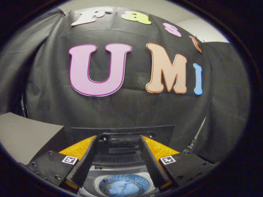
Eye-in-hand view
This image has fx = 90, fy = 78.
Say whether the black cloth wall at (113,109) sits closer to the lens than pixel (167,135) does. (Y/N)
N.
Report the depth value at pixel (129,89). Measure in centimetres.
41.6 centimetres.
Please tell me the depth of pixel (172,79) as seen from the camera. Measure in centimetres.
45.4 centimetres.
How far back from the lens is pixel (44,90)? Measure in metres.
0.317 metres.
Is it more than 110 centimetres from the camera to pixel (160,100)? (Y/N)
N.
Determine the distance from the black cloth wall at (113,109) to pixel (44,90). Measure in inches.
16.4 inches.
